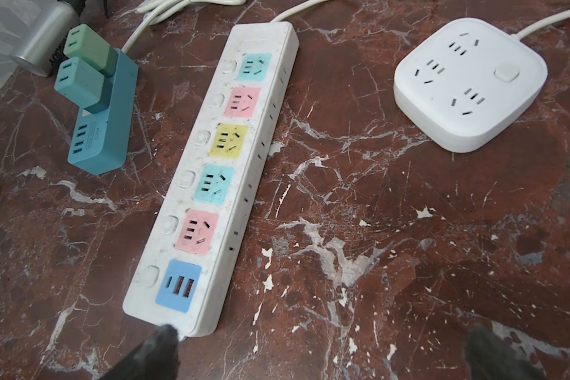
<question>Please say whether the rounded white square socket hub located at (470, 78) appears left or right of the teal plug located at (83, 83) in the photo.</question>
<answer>right</answer>
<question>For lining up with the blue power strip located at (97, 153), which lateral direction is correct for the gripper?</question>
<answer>left</answer>
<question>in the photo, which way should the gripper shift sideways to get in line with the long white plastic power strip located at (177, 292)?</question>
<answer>left</answer>
